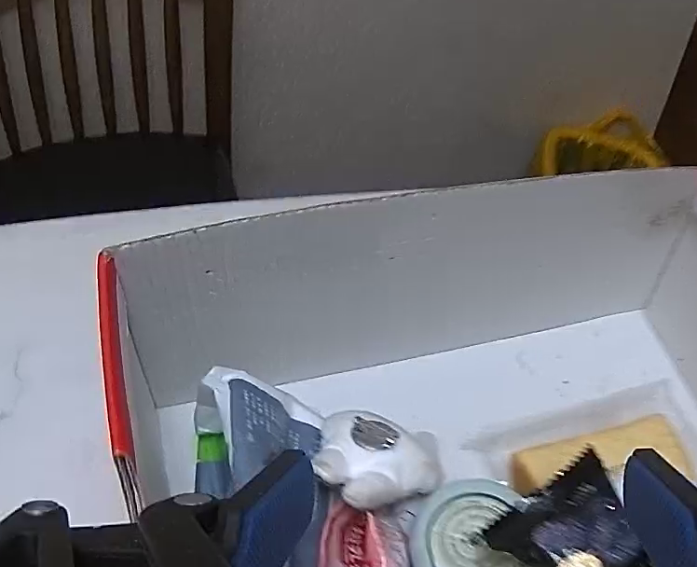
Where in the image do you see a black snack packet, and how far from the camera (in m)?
(590, 533), 0.223 m

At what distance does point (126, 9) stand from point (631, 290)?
825 mm

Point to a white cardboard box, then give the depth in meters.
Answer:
(115,365), 0.223 meters

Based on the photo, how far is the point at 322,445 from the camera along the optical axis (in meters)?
0.266

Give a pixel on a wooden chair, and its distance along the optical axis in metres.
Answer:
(102,48), 0.928 metres

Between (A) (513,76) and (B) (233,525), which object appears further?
(A) (513,76)

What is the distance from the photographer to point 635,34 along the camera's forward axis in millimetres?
1163

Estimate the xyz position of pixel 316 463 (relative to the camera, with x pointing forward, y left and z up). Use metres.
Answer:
(0.259, 0.013, -0.068)

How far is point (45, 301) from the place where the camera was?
373 mm

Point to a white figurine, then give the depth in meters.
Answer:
[375,459], 0.264 meters

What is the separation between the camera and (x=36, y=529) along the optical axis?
3.48 inches

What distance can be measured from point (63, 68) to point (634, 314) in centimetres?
87.0

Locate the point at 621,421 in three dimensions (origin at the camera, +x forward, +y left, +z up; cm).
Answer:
(33.1, -13.7, -7.1)

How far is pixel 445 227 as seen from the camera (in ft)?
0.959

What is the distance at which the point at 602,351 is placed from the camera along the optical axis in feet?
1.186

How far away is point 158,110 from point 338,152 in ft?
1.164

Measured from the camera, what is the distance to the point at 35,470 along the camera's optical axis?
304 millimetres

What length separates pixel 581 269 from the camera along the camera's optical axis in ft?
1.104

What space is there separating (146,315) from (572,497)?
0.595ft

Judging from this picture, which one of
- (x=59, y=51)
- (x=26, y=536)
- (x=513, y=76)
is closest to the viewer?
(x=26, y=536)

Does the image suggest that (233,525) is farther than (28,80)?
No

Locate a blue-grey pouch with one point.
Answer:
(259, 412)

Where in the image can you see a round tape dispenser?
[469,533]
